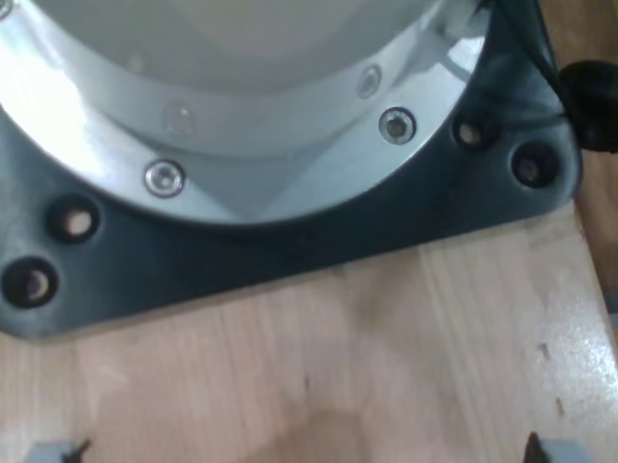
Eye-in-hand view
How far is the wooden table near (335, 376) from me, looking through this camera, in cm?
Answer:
~18.1 centimeters.
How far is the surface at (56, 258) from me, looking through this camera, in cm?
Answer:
~17.4 centimeters.
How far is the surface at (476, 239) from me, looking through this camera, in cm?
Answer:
~18.9 centimeters.
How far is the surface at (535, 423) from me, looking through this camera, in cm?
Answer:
~18.4 centimeters.
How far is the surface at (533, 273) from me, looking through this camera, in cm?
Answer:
~18.9 centimeters.
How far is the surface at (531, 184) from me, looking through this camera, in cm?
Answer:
~18.9 centimeters.
